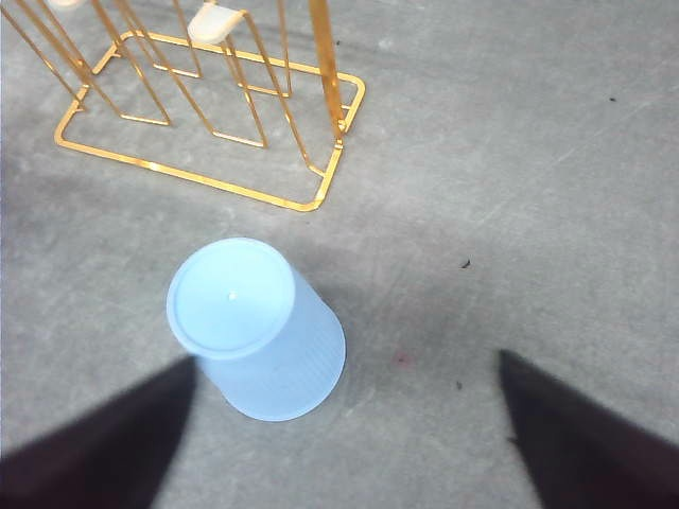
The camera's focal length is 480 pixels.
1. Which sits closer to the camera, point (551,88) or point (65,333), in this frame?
Pretty sure it's point (65,333).
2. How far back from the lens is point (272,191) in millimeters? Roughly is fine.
355 mm.
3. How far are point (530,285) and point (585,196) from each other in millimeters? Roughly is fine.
My estimate is 80 mm.
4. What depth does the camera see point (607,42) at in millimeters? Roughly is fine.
Roughly 394 mm from the viewpoint.
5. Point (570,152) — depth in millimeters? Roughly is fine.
It's about 353 mm away.
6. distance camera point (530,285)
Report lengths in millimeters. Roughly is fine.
I'd estimate 312 mm.
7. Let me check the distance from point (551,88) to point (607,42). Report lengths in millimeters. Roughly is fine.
Roughly 70 mm.
